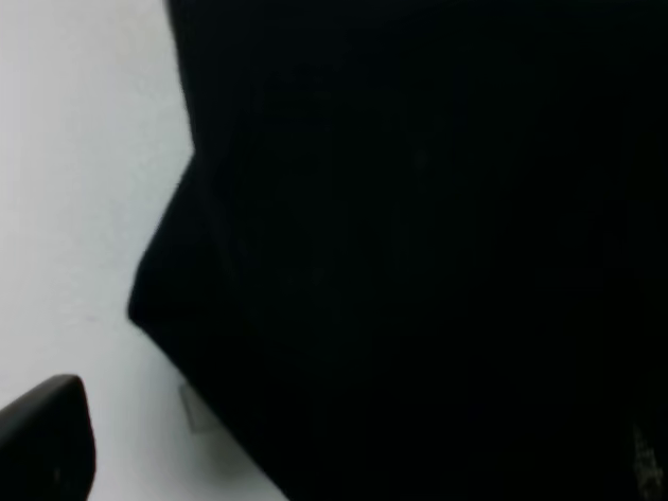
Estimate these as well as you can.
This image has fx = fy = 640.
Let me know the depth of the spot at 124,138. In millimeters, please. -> about 155 mm
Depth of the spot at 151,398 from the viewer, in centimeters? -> about 16.6 cm
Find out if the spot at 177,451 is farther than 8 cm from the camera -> yes
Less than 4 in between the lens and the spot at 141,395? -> no
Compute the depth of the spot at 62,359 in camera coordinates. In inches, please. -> about 6.3 in
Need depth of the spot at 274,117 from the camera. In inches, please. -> about 6.2 in
